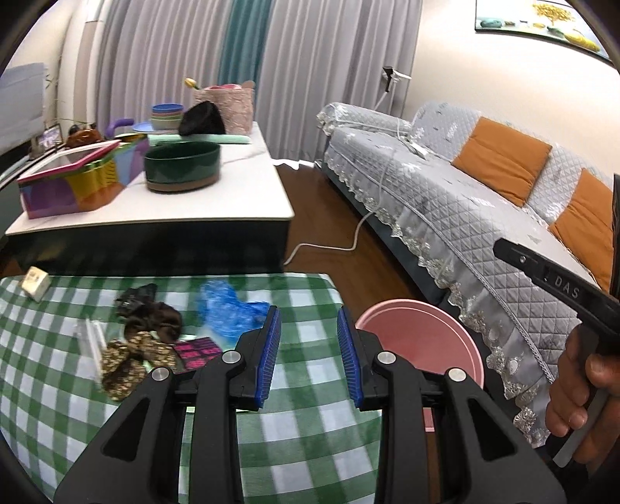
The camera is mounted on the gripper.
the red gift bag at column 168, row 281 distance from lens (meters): not in frame
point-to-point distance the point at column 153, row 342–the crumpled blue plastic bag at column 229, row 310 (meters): 0.096
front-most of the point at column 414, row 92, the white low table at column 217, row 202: white low table at column 217, row 202
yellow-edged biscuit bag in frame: no
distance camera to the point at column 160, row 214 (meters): 0.270
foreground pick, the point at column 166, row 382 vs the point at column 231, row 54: point at column 166, row 382
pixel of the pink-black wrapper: column 196, row 351
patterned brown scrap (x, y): column 128, row 361
